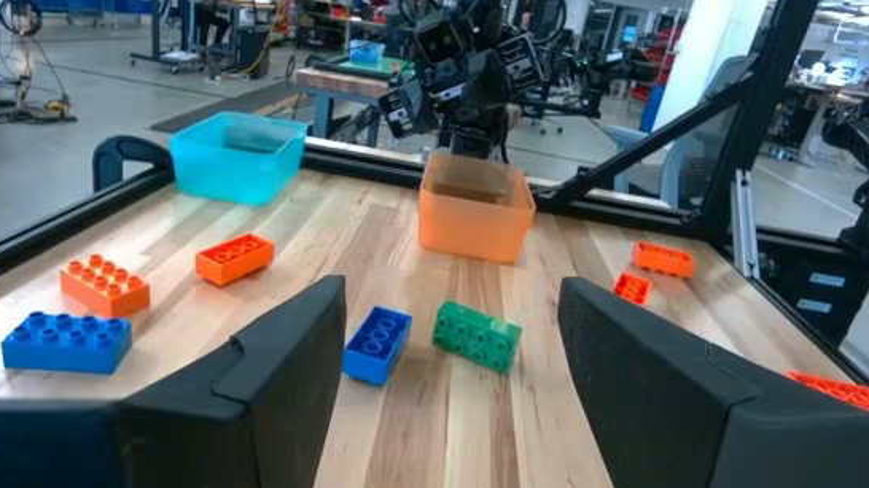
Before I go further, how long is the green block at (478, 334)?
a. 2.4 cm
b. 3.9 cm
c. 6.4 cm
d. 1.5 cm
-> c
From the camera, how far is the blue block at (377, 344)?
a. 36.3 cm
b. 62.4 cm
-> a
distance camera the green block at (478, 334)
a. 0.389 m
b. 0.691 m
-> a
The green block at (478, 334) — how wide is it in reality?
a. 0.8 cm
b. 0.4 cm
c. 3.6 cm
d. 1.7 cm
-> c
